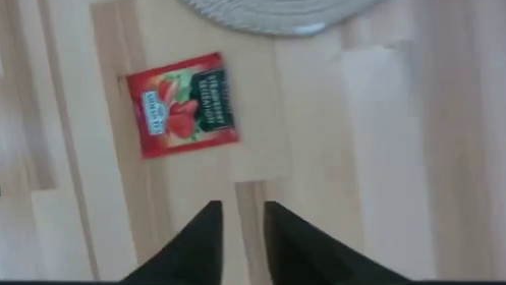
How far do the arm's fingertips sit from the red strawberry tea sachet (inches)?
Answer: 6.0
